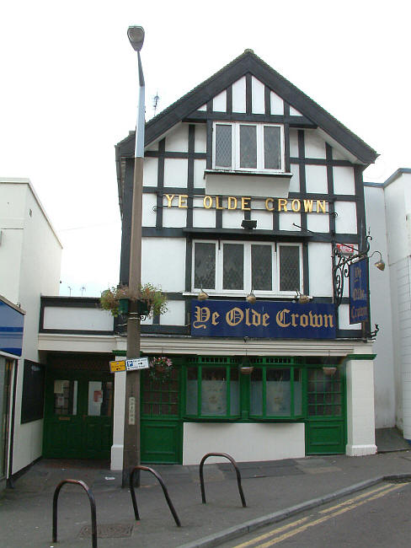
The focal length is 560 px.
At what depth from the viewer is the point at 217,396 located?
14141 mm

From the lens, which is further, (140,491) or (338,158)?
(338,158)

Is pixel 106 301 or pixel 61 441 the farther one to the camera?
pixel 61 441

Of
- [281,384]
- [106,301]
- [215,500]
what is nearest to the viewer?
[215,500]

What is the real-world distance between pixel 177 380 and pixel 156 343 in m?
1.14

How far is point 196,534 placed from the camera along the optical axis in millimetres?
7469

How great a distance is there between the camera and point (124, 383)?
13.6 m

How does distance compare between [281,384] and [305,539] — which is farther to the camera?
[281,384]

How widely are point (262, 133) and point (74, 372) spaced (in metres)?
8.36

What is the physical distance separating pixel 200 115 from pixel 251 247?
381 centimetres

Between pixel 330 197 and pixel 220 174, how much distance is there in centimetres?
310

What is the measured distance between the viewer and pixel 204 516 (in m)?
8.48

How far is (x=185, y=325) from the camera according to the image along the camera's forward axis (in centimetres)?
1420

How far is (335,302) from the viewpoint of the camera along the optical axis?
14.4 meters

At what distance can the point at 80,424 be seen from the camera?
15.6m

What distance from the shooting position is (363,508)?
8.91 metres

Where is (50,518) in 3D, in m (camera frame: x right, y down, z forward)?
(-2.39, 3.77, 8.68)

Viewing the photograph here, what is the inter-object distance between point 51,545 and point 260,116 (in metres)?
11.6

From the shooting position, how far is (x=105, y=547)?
7.01m

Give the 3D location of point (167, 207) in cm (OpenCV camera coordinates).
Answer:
(-100, -173, 1470)

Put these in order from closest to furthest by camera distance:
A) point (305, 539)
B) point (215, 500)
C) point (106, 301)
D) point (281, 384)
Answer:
point (305, 539), point (215, 500), point (106, 301), point (281, 384)

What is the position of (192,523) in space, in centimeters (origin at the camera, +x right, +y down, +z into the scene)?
(-19, 358, 808)

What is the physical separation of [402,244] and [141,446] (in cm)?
886
